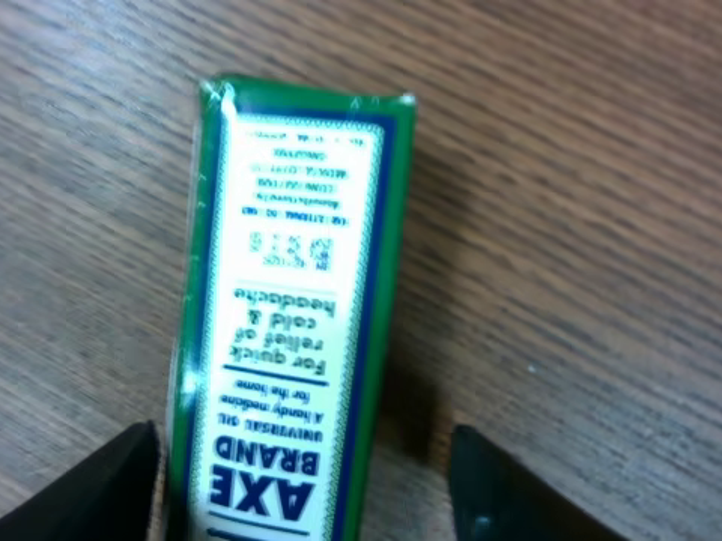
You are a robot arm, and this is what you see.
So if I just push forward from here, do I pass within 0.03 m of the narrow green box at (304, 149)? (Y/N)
N
